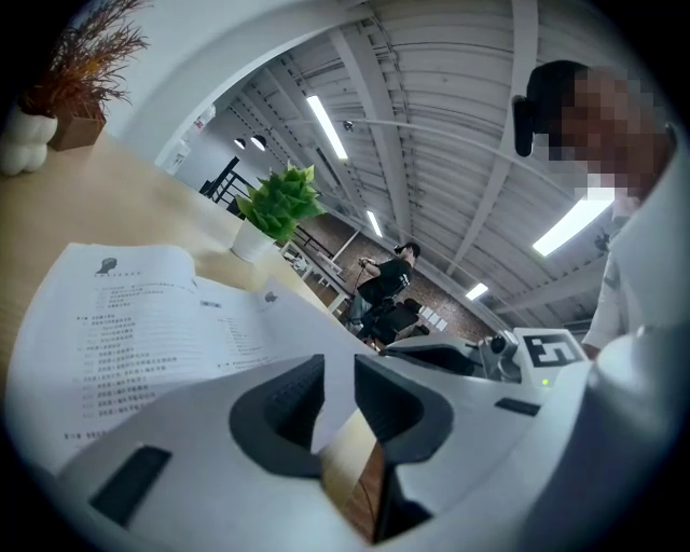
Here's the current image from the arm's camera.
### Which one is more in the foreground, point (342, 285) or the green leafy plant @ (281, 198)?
The green leafy plant @ (281, 198)

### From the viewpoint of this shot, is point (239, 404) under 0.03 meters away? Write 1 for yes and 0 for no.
0

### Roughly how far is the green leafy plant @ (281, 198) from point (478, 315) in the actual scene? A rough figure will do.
5.2 meters

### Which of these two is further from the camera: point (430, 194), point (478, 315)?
Point (478, 315)

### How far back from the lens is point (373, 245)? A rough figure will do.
4.6 meters

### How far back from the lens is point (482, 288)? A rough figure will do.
2.6 meters

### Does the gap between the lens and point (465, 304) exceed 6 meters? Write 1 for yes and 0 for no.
0

